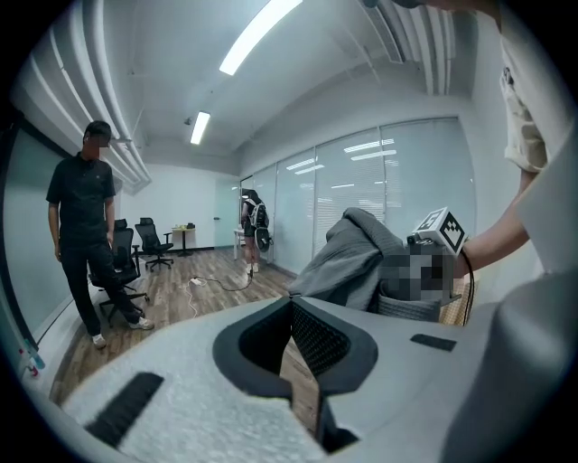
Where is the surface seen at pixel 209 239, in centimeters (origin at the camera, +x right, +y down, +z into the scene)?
(-258.2, 26.1, 403.2)

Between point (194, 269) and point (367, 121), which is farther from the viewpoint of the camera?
point (194, 269)

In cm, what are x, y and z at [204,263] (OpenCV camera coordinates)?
(-198.3, 75.4, 282.4)

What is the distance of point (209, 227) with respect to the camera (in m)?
3.988

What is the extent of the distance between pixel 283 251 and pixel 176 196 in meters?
3.480

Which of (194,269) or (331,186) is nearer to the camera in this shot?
(331,186)

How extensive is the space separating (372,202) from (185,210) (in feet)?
15.036

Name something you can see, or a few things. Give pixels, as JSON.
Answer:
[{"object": "garment", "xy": [348, 257]}]

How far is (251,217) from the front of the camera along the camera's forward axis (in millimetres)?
2427

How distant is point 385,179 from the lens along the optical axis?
149.6 cm

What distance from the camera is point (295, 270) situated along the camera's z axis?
2657 millimetres

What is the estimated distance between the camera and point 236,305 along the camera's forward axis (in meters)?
1.478

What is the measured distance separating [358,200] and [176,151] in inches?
195.36

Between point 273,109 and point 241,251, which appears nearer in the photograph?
point 273,109

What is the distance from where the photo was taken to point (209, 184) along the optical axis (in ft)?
12.767

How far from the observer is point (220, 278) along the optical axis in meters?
2.163

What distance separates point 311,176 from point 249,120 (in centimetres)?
239.1

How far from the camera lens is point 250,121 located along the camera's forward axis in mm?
2920
